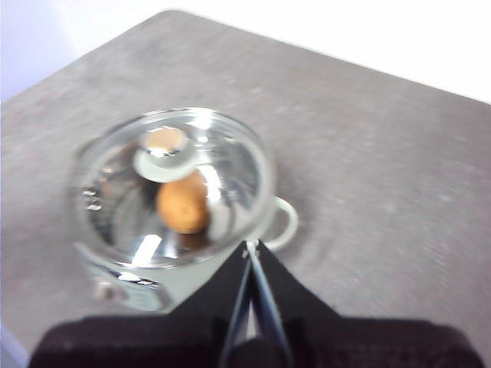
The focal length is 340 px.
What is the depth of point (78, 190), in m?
0.40
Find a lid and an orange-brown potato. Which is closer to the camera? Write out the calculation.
Lid: pixel (192, 162), depth ≈ 37.8 cm
Orange-brown potato: pixel (181, 198), depth ≈ 42.6 cm
Comparison: 37.8 < 42.6
Closer to the camera: lid
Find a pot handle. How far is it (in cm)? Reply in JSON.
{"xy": [292, 216], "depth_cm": 38.6}
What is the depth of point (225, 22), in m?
0.93
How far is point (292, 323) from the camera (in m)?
0.07
